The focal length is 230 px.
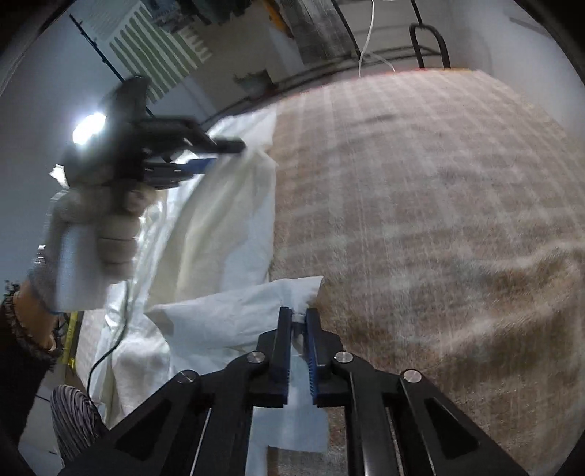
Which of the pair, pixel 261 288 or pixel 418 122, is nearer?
pixel 261 288

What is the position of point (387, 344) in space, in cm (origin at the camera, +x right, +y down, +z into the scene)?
(5.2, 5.1, 11.2)

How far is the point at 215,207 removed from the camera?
223 millimetres

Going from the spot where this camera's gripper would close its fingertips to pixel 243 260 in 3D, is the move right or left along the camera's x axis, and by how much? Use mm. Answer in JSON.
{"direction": "left", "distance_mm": 44}

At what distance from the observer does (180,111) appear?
1222 millimetres

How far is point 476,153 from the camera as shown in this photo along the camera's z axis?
14.4cm

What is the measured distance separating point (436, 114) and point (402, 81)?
15.4 cm

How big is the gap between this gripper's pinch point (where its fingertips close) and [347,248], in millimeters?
61

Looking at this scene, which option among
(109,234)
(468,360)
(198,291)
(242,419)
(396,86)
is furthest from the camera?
(396,86)

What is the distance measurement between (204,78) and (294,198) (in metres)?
1.47

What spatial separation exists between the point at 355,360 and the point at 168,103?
1786 millimetres

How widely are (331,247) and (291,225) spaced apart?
0.04 m

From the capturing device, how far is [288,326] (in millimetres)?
102

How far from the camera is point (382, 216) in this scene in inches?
6.19

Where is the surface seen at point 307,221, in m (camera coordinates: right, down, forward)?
(0.011, -0.027, 0.186)

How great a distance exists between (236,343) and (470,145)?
26.9cm

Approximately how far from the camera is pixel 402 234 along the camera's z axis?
0.14 meters

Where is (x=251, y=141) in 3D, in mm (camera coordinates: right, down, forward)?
(-64, -167, 303)

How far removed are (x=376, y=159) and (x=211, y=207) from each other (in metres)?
0.17

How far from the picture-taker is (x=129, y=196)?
149mm

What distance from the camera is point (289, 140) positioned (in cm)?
27.8

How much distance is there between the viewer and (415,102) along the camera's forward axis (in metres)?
0.22

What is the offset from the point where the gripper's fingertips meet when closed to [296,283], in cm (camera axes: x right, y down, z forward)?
(0.0, -1.8, 1.2)

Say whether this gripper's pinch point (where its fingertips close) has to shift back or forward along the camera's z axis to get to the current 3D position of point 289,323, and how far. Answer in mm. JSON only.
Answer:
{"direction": "back", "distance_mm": 25}

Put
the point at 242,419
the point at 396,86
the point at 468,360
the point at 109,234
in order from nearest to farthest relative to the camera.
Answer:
the point at 242,419 < the point at 468,360 < the point at 109,234 < the point at 396,86

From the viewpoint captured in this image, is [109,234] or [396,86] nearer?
[109,234]

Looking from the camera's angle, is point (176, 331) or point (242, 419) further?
point (176, 331)
